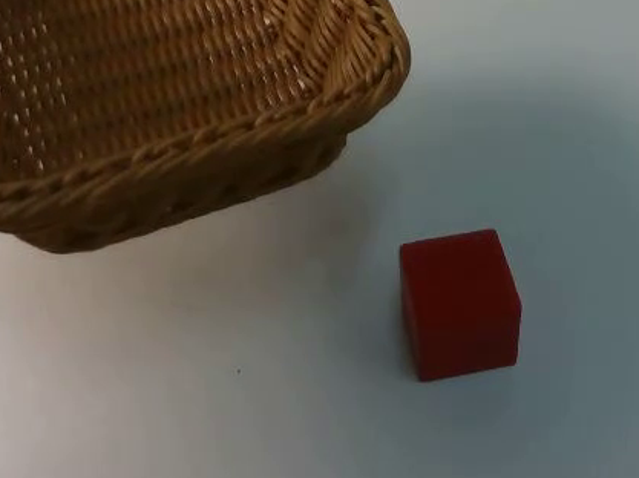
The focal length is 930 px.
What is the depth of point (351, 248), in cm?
51.9
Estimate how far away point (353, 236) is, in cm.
52.5
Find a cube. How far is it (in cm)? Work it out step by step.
Location: (460, 299)
Opposite edges: (448, 237), (473, 371)
Apparent size = √((473 - 448)² + (371 - 237)²) = 136 px
Physical size ≈ 6.7 cm
Depth = focal length × physical size / apparent size = 930 × 6.7 / 136 = 45.8 cm
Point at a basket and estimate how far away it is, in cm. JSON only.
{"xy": [181, 36], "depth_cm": 50.9}
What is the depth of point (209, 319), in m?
0.488
